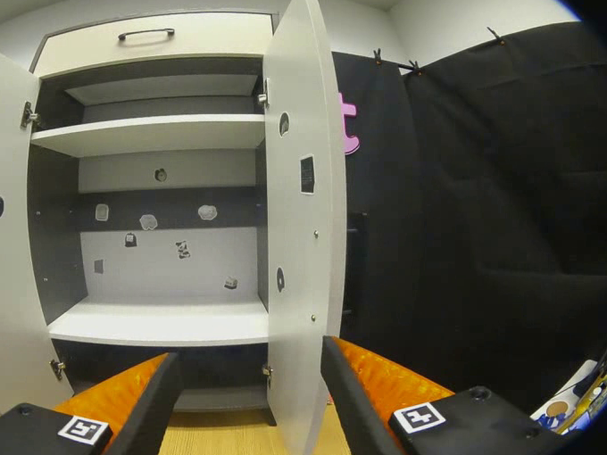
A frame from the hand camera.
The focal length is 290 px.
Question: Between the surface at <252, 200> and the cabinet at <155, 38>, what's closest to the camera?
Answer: cabinet at <155, 38>

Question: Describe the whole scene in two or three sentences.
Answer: A tall unit with white shelves stands with its doors open, and small grey and dark patches are stuck to its back panel and right door. Black fabric is clipped up along the right side, with a pink shape partly visible behind the open door. Two orange gripper fingers with black and white square markers reach in from the bottom.

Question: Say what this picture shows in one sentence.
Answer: A gripper with orange fingers faces an open, mostly empty white and grey cupboard, with black cloth hanging to the right.

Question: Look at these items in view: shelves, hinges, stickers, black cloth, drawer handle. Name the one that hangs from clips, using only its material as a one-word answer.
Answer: Cloth

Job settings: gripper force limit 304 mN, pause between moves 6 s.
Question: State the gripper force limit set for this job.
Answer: 304 mN

